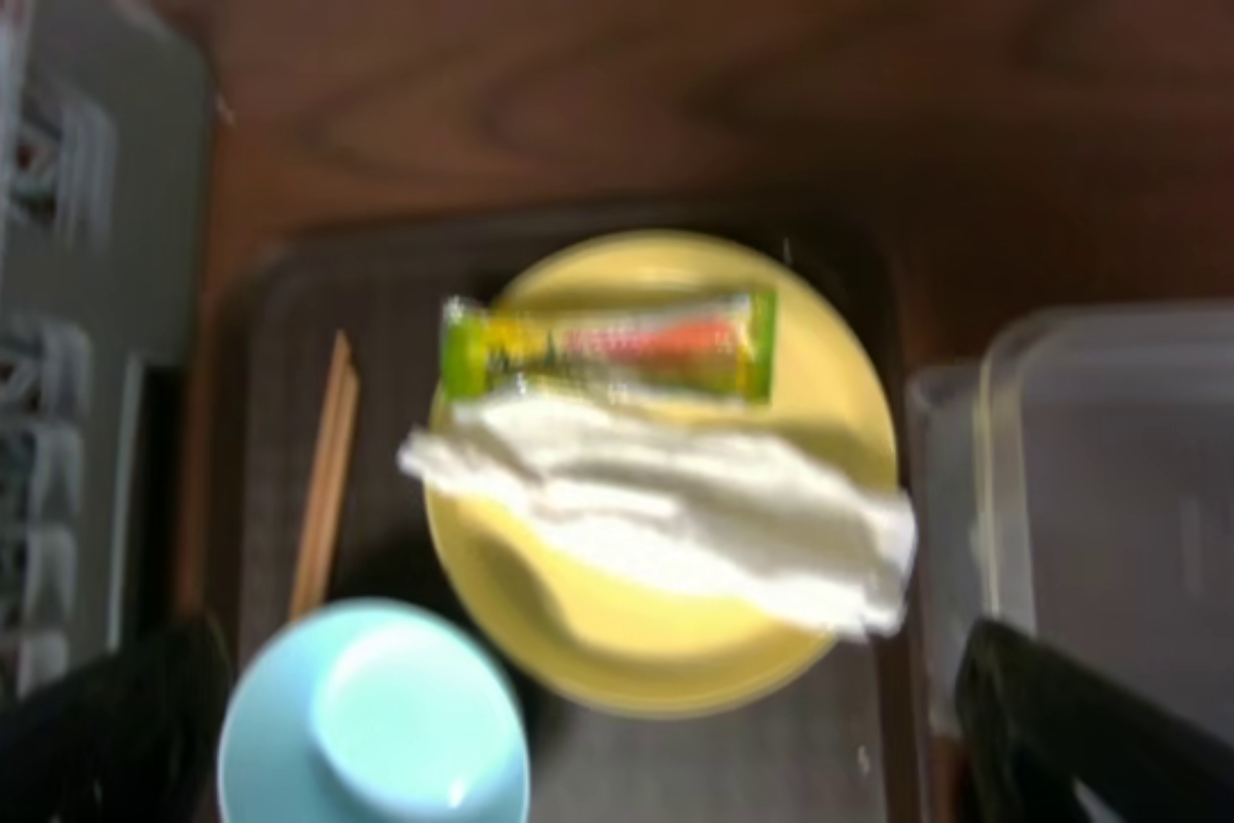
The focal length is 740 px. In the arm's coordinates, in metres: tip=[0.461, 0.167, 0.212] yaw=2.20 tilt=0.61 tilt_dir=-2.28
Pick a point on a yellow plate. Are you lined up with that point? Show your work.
Yellow plate: at (647, 652)
Spot straight below the gripper: (664, 580)
Error right in the image ≈ -0.008 m
Error up in the image ≈ -0.030 m
Image right, in the arm's axes = (cos(yaw), sin(yaw)) = (cos(2.20), sin(2.20)) = (-0.589, 0.808)
Image up, in the arm's axes = (-sin(yaw), cos(yaw)) = (-0.808, -0.589)
Move = error right × image right + error up × image up = -0.008 × (-0.589, 0.808) + (-0.030) × (-0.808, -0.589) = (0.029, 0.011) m
Target = tip + move = (0.461, 0.167) + (0.029, 0.011) = (0.490, 0.178) m
Length of the move = √(0.029² + 0.011²) = 0.031 m
Lined up (within 0.02 m)? 0.031 ≥ 0.02, so no
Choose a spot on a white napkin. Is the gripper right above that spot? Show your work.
White napkin: at (698, 510)
Spot straight below the gripper: (664, 580)
Error right in the image ≈ 0.013 m
Error up in the image ≈ 0.026 m
Image right, in the arm's axes = (cos(yaw), sin(yaw)) = (cos(2.20), sin(2.20)) = (-0.589, 0.808)
Image up, in the arm's axes = (-sin(yaw), cos(yaw)) = (-0.808, -0.589)
Move = error right × image right + error up × image up = 0.013 × (-0.589, 0.808) + 0.026 × (-0.808, -0.589) = (-0.029, -0.005) m
Target = tip + move = (0.461, 0.167) + (-0.029, -0.005) = (0.432, 0.162) m
Length of the move = √((-0.029)² + (-0.005)²) = 0.029 m
Lined up (within 0.02 m)? 0.029 ≥ 0.02, so no
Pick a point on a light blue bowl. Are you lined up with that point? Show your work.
Light blue bowl: at (373, 730)
Spot straight below the gripper: (664, 580)
Error right in the image ≈ -0.124 m
Error up in the image ≈ -0.067 m
Image right, in the arm's axes = (cos(yaw), sin(yaw)) = (cos(2.20), sin(2.20)) = (-0.589, 0.808)
Image up, in the arm's axes = (-sin(yaw), cos(yaw)) = (-0.808, -0.589)
Move = error right × image right + error up × image up = -0.124 × (-0.589, 0.808) + (-0.067) × (-0.808, -0.589) = (0.127, -0.061) m
Target = tip + move = (0.461, 0.167) + (0.127, -0.061) = (0.588, 0.106) m
Length of the move = √(0.127² + (-0.061)²) = 0.141 m
Lined up (within 0.02 m)? 0.141 ≥ 0.02, so no
